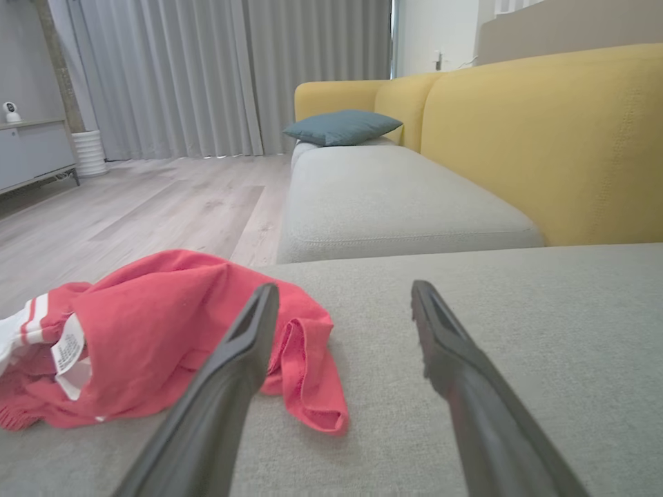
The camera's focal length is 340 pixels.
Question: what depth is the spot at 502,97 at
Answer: 36.1 in.

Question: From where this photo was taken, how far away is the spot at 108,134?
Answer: About 140.4 in.

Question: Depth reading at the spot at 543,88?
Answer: It's 29.6 in away.

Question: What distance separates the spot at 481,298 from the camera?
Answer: That's 14.2 in.

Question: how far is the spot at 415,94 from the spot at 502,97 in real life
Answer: Around 33.1 in.

